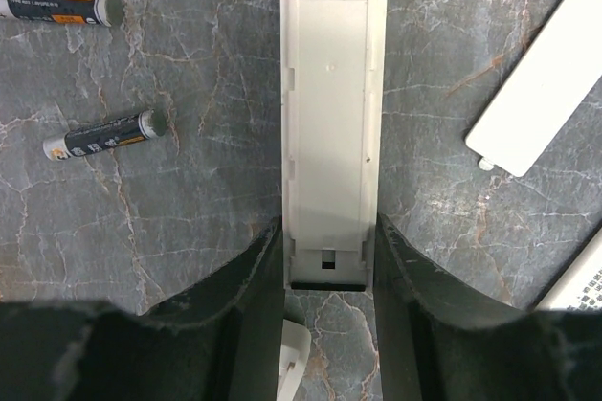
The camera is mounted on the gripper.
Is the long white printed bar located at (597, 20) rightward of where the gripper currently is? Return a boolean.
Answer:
True
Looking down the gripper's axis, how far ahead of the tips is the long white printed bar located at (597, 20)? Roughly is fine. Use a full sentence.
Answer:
Only counting the approach direction, the long white printed bar located at (597, 20) is forward of the fingertip plane by 34 millimeters.
